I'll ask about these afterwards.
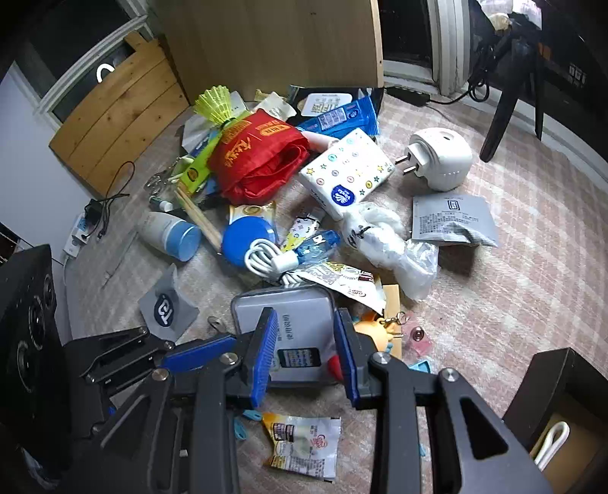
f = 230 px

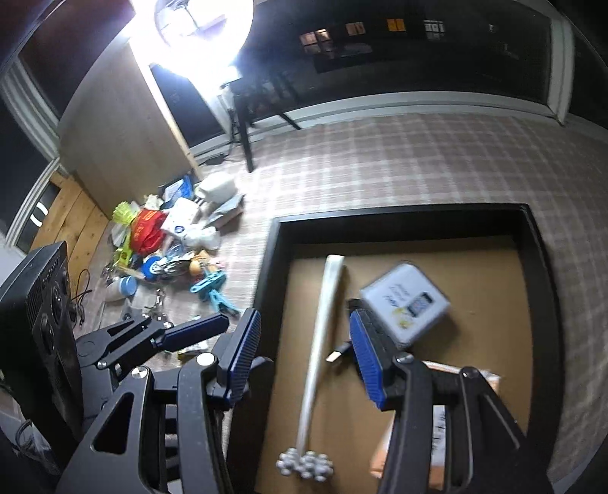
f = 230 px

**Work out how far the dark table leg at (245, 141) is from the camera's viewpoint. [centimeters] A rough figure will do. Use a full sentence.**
From the lens, the dark table leg at (245, 141) is about 40 cm away.

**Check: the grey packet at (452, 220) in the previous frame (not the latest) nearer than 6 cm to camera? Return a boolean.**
False

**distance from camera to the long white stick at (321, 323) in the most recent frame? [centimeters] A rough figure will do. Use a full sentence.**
Measured from the camera, the long white stick at (321, 323) in the most recent frame is 22 cm away.

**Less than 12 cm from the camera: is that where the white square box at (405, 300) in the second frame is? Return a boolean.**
False

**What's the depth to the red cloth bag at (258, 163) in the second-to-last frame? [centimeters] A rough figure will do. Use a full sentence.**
The z-distance from the camera to the red cloth bag at (258, 163) in the second-to-last frame is 21 cm.

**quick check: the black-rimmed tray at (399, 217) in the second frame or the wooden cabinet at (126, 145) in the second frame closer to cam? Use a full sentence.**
Of the wooden cabinet at (126, 145) in the second frame and the black-rimmed tray at (399, 217) in the second frame, the one nearer the lens is the black-rimmed tray.

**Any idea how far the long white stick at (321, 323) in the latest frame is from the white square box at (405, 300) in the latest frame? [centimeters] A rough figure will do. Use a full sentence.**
The distance separating the long white stick at (321, 323) in the latest frame and the white square box at (405, 300) in the latest frame is roughly 8 cm.

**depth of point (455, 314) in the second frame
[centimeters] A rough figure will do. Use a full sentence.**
From the look of it, point (455, 314) in the second frame is 20 cm from the camera.

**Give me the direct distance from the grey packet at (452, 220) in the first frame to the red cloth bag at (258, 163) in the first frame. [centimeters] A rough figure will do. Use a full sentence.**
Taking depth into account, the grey packet at (452, 220) in the first frame and the red cloth bag at (258, 163) in the first frame are 17 cm apart.

